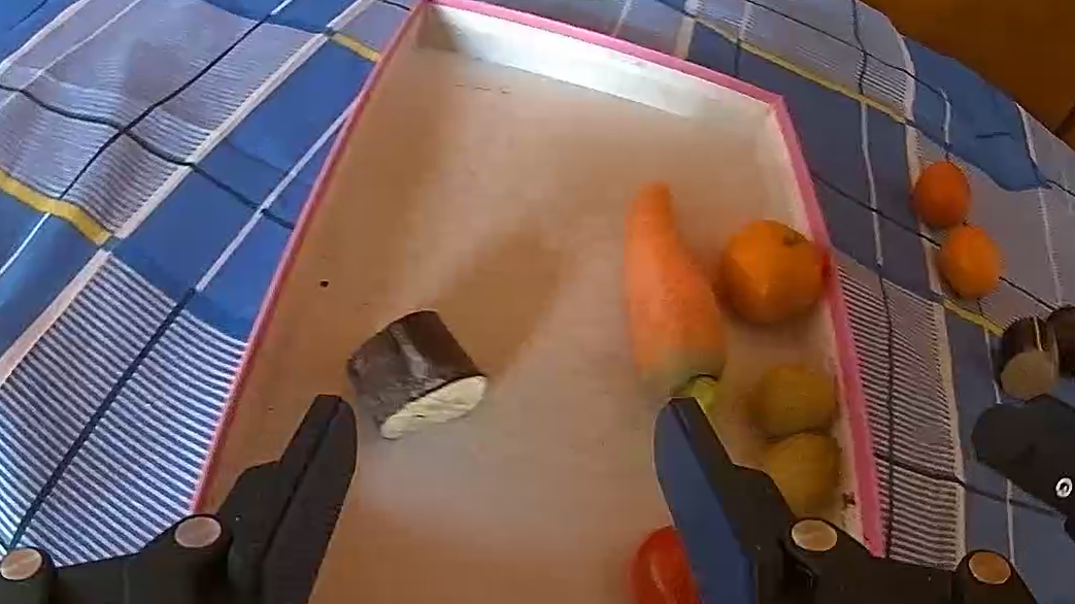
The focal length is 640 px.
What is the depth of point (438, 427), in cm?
18.4
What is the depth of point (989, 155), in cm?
37.6
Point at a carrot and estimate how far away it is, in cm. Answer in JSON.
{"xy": [676, 330], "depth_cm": 19.4}
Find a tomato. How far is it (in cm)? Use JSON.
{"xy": [660, 576], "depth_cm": 14.7}
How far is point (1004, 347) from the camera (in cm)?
24.6
